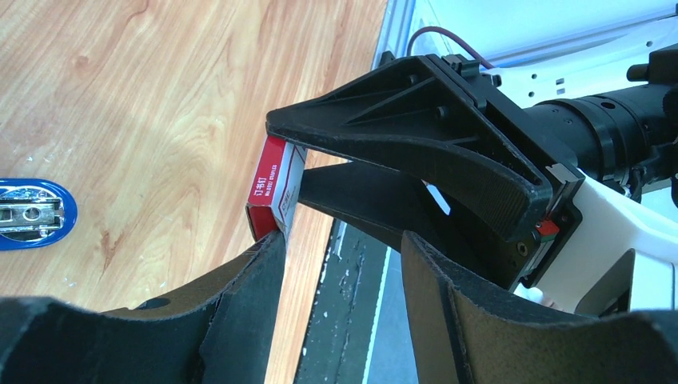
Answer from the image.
Now find how far the blue stapler at <35, 214> is from the surface at <128, 102>. (Unit: inches)

~3.6 inches

Is it the case that the blue stapler at <35, 214> lies farther from the camera than the surface at <128, 102>?

no

From the camera, how far is the surface at <49, 110>, in inches?

~7.5 inches

